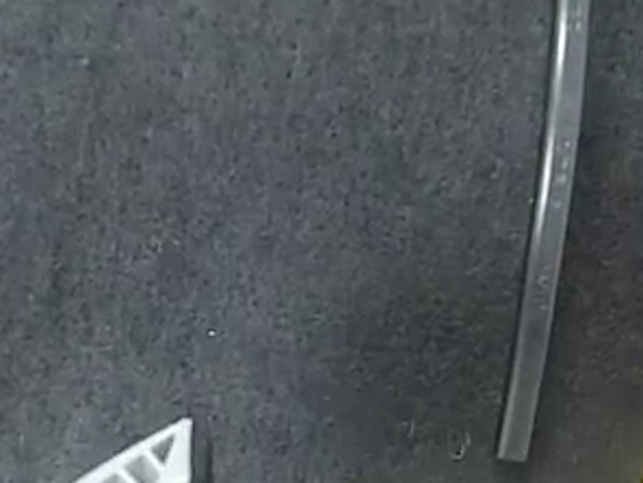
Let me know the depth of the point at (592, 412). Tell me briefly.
About 0.164 m.
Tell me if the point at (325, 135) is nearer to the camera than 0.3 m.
Yes
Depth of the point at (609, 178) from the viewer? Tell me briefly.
The depth is 0.162 m.
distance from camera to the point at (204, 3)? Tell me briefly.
It's 0.154 m away.
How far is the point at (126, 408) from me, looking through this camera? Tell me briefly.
It's about 0.156 m away.
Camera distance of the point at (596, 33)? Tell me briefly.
Roughly 0.160 m.
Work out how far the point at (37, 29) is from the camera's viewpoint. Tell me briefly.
0.152 m or so.
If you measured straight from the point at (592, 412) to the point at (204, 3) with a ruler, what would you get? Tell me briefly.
Approximately 0.091 m.
